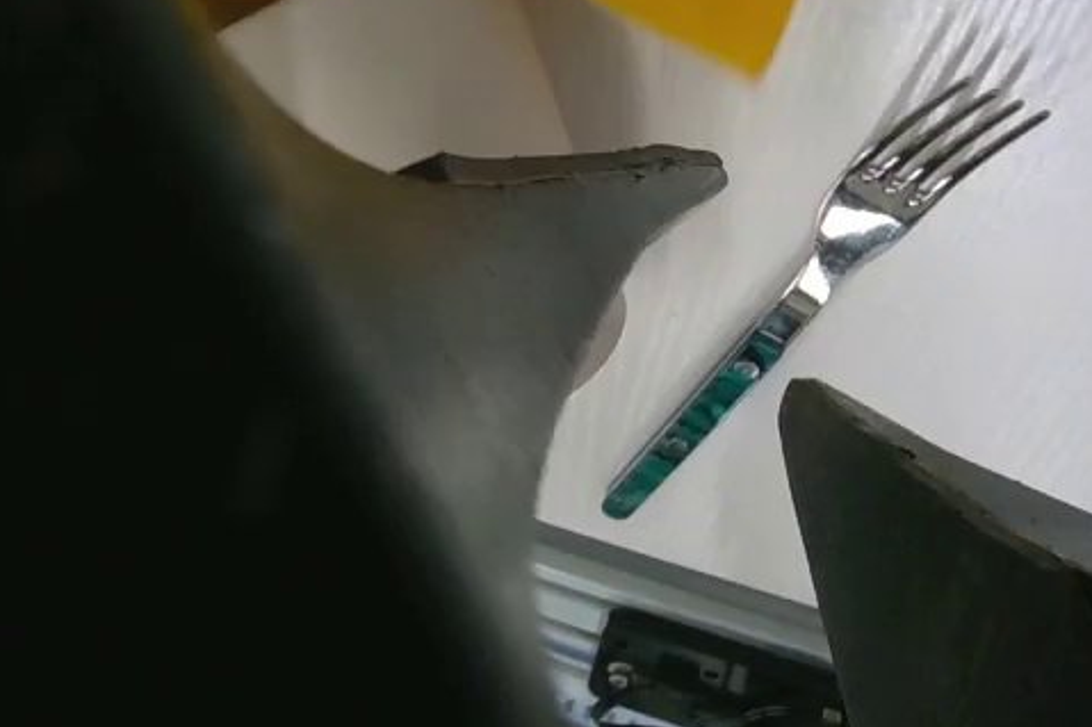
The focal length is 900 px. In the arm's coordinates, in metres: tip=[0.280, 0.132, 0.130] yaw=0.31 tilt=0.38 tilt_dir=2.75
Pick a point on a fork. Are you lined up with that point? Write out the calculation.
Fork: pixel (917, 160)
Going straight down, the gripper lands at: (645, 100)
Offset right in the image ≈ 0.072 m
Offset up in the image ≈ -0.006 m
Image right, in the arm's axes = (cos(yaw), sin(yaw)) = (cos(0.31), sin(0.31)) = (0.952, 0.305)
Image up, in the arm's axes = (-sin(yaw), cos(yaw)) = (-0.305, 0.952)
Move = offset right × image right + offset up × image up = 0.072 × (0.952, 0.305) + (-0.006) × (-0.305, 0.952) = (0.070, 0.016) m
Target = tip + move = (0.280, 0.132) + (0.070, 0.016) = (0.350, 0.148) m
Distance to move = √(0.070² + 0.016²) = 0.072 m
Lined up (within 0.02 m)? 0.072 ≥ 0.02, so no
